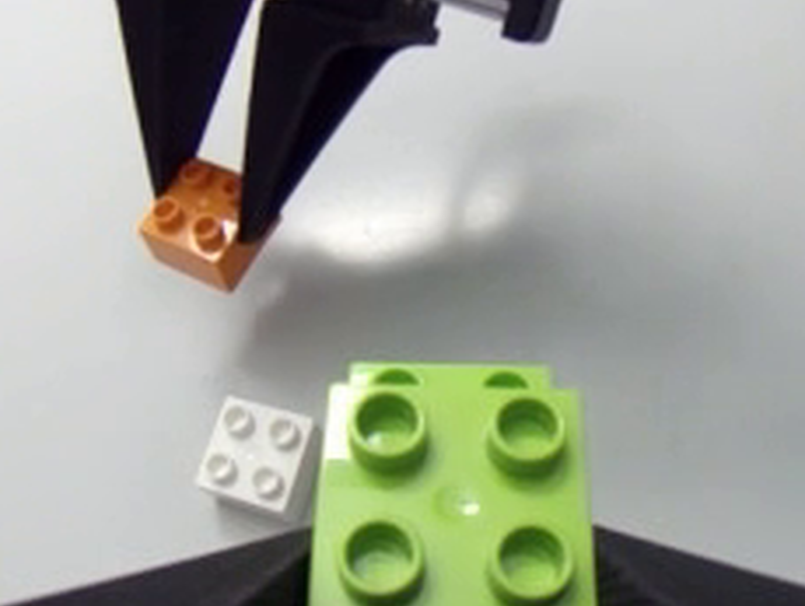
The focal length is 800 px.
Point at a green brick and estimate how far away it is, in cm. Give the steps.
Position in the image: (453, 562)
Edge pixels: (316, 518), (586, 518)
Apparent size = 586 − 316 = 270 px
Actual size ≈ 3.1 cm
Depth = focal length × actual size / apparent size = 800 × 3.1 / 270 = 9.2 cm
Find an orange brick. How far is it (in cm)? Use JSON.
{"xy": [187, 229], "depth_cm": 23.1}
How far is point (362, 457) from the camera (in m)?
0.09
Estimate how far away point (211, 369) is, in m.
0.28
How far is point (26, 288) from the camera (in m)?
0.30
